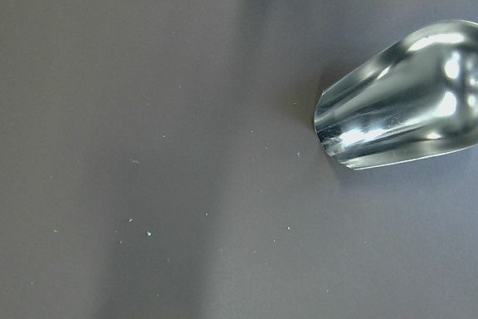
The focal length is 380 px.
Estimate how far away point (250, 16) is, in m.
0.327
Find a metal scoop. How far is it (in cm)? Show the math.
Position in the image: (414, 95)
Endpoints: (400, 41), (425, 158)
Size in pixels = sqrt((425 - 400)^2 + (158 - 41)^2) = 120 px
Real size ≈ 9.5 cm
Depth = focal length * real size / size in pixels = 380 * 9.5 / 120 = 30.1 cm
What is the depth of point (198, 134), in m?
0.326
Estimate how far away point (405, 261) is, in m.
0.323
